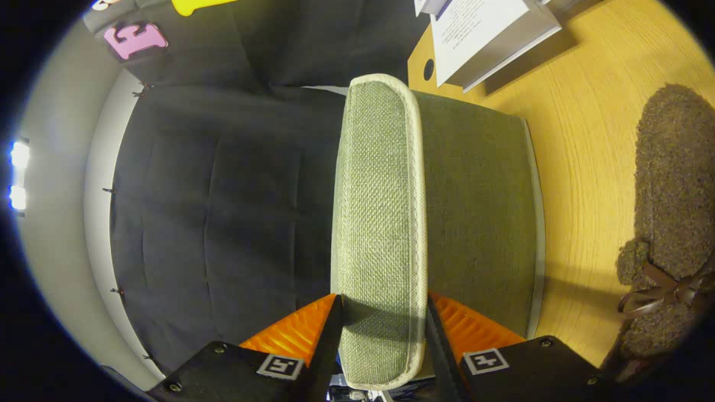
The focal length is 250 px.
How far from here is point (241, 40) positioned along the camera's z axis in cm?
60.4

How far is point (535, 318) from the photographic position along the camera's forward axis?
0.160 m

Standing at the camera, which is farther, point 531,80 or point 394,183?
point 531,80

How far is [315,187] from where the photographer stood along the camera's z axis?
0.910 meters

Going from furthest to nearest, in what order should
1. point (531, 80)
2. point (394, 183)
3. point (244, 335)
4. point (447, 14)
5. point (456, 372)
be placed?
point (244, 335)
point (447, 14)
point (531, 80)
point (394, 183)
point (456, 372)

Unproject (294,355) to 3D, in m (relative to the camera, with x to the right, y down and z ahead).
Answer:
(-0.025, 0.067, 0.076)

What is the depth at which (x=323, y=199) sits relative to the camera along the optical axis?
90.8 centimetres

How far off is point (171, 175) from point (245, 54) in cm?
62.9

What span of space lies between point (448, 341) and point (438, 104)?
0.176 metres

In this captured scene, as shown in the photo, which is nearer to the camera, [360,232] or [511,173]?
[360,232]

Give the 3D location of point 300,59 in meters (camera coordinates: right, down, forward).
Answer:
(-0.209, -0.557, 0.723)

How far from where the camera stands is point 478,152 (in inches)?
6.75

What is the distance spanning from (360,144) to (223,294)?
98.1cm

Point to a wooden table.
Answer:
(595, 139)

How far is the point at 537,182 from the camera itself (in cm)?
18.1

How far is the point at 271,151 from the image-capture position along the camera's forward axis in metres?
0.905

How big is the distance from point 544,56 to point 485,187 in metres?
0.165

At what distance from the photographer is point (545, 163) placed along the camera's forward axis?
6.82 inches
